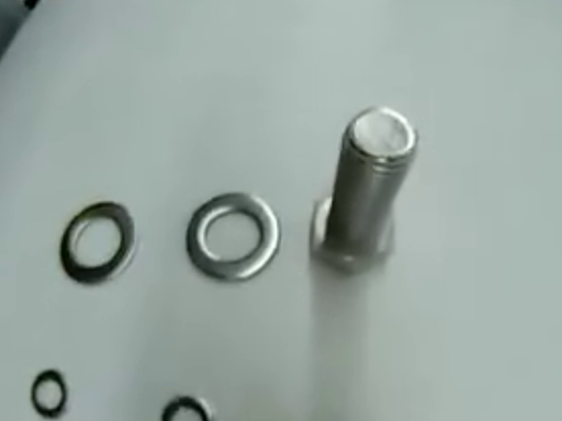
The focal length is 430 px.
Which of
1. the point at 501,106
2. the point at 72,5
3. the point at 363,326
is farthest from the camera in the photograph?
the point at 72,5

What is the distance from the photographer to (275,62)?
206mm

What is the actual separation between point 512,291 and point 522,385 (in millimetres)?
37

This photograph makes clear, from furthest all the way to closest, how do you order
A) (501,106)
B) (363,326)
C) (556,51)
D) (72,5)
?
(72,5)
(556,51)
(501,106)
(363,326)

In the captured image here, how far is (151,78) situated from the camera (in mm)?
205

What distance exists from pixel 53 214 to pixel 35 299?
0.038 metres

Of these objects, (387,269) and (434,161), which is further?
(434,161)

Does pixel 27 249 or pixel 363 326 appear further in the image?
pixel 27 249

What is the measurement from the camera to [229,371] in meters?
0.139

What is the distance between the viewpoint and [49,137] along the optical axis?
0.193 meters

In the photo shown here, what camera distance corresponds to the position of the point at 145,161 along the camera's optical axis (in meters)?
0.181

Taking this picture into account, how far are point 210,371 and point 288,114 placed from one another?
0.112 metres

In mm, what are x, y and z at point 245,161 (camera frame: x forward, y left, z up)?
(178, 15, 20)

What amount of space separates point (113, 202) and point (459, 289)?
14.2cm

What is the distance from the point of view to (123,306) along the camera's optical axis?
5.95 inches

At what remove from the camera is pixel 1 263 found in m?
0.163

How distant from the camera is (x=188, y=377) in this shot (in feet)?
0.454

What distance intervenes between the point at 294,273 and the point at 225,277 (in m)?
0.025

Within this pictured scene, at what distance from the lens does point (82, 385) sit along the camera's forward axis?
0.452ft

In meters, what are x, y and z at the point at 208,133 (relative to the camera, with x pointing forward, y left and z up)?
(0.186, 0.031, 0.035)

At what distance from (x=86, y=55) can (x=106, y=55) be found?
0.015 metres

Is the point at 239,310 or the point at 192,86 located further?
the point at 192,86

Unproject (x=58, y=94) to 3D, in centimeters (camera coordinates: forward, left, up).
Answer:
(20.6, 11.9, 6.9)
